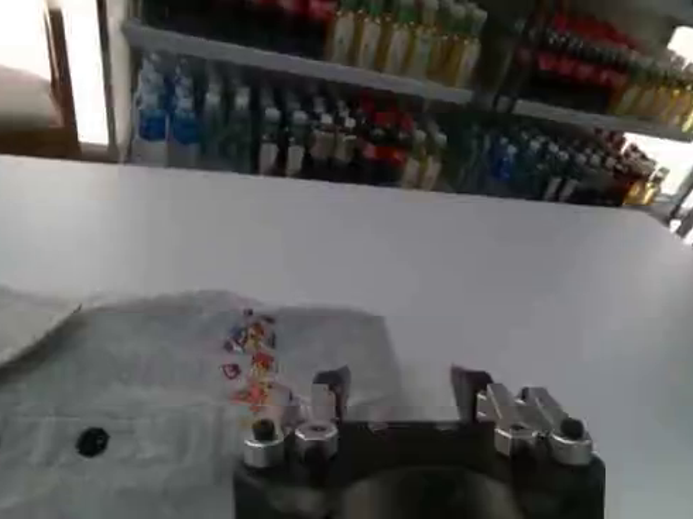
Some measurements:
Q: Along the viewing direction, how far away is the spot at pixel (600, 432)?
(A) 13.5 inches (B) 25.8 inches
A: (A)
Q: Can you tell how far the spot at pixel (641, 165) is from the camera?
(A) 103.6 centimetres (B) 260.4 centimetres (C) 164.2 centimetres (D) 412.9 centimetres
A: (C)
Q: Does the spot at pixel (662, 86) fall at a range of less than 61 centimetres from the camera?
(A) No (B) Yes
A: (A)
